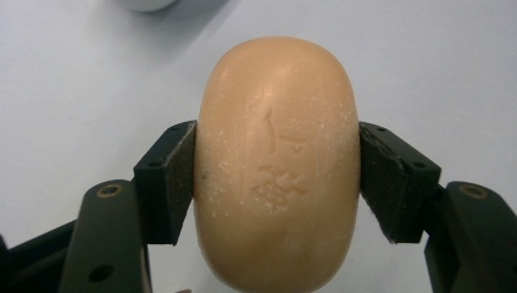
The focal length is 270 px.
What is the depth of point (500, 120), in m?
0.19
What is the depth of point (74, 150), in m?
0.20
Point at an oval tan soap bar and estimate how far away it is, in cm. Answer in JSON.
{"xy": [277, 160], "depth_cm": 7.7}
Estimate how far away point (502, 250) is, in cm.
5.1
